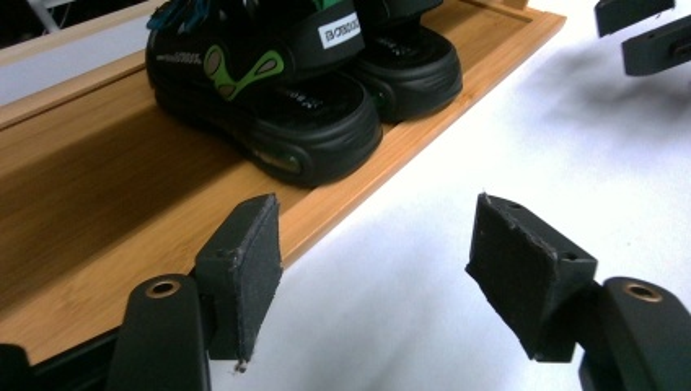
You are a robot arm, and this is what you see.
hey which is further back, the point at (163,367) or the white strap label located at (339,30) The white strap label located at (339,30)
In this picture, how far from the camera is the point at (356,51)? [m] 0.162 metres
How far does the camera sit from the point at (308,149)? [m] 0.173 metres
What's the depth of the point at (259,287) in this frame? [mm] 84 millimetres
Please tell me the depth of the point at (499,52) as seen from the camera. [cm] 26.8 centimetres
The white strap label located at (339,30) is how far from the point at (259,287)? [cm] 11.8 centimetres
